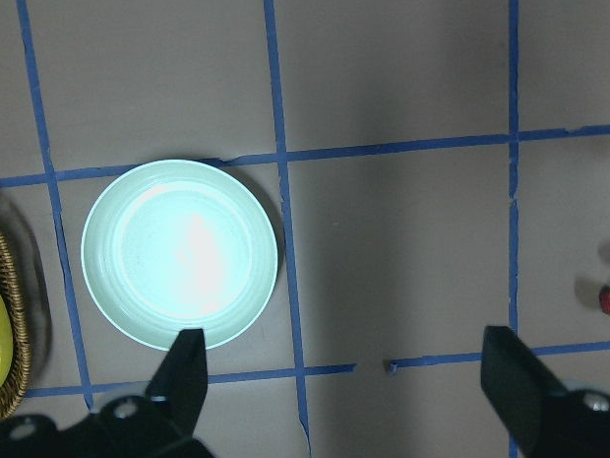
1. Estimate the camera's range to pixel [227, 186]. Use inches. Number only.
18.1
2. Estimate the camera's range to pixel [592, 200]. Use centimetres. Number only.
48.2
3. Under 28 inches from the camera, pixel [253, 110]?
Yes.
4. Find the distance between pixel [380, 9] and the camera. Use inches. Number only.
17.6
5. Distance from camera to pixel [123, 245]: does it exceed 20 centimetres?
Yes.
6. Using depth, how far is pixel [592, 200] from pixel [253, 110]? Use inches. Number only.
14.5
